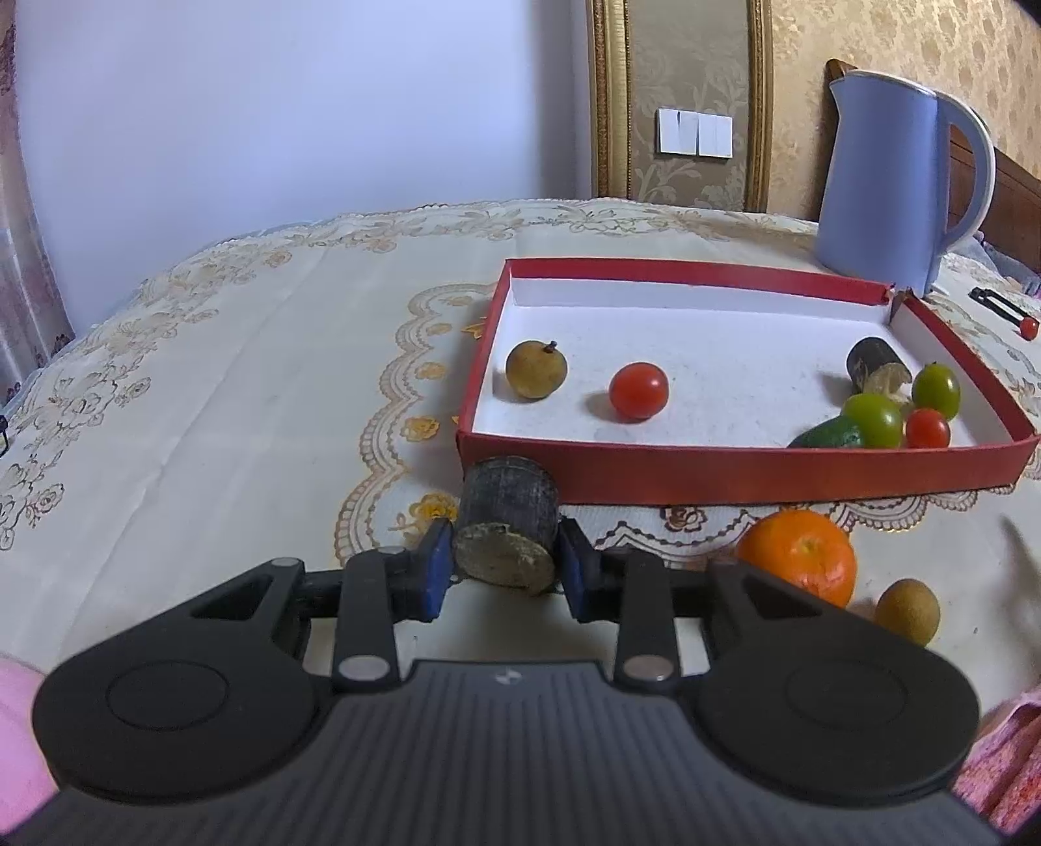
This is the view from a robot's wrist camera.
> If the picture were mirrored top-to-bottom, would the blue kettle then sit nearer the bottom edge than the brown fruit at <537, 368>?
yes
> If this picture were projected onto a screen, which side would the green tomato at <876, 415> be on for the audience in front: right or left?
right
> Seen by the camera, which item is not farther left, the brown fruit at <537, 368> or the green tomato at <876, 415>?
the green tomato
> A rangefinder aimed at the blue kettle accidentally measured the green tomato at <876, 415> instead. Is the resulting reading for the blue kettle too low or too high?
too low
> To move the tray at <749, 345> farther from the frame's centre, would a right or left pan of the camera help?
left
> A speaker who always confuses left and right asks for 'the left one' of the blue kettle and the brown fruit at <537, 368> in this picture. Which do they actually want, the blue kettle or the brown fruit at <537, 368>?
the blue kettle
